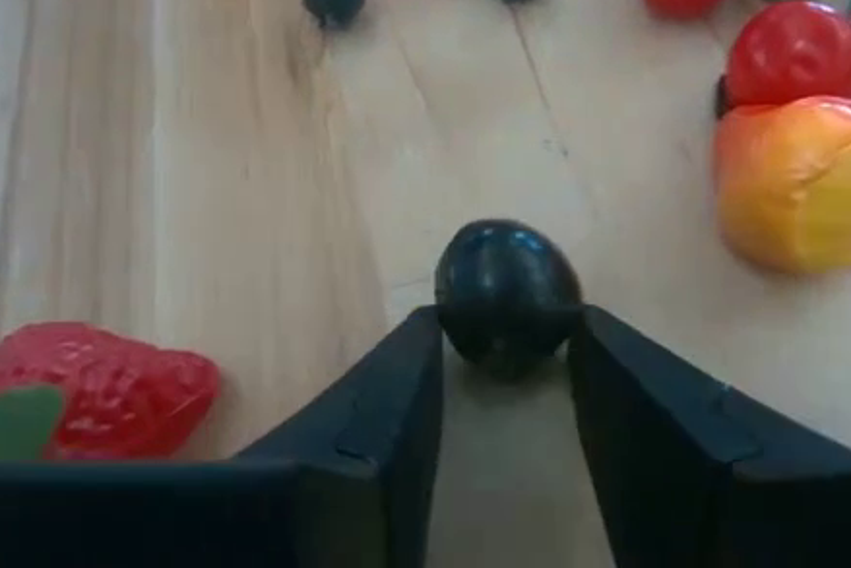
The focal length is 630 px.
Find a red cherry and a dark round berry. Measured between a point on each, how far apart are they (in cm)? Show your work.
Red cherry: pixel (795, 53), depth ≈ 11.9 cm
Dark round berry: pixel (506, 291), depth ≈ 9.7 cm
Offset in the image plane ≈ 7.2 cm
Depth offset = 11.9 − 9.7 = 2.2 cm
Straight-line distance = √(offset in the image plane² + depth offset²) = √(7.2² + 2.2²) = 7.5 cm
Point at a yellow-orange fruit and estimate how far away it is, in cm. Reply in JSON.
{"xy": [817, 179], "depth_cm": 9.7}
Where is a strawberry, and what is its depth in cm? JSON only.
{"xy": [88, 392], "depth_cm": 8.8}
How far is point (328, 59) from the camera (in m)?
0.149
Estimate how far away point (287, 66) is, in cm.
14.9
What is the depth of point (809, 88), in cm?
11.9
